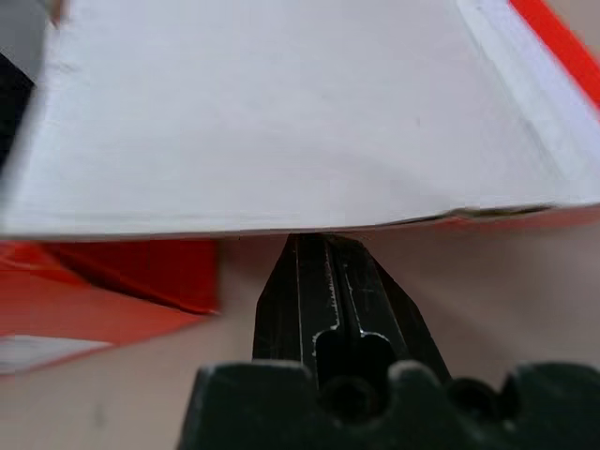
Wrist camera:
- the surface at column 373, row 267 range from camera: 7.3 cm.
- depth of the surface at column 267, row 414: 5.1 cm.
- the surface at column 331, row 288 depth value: 6.8 cm.
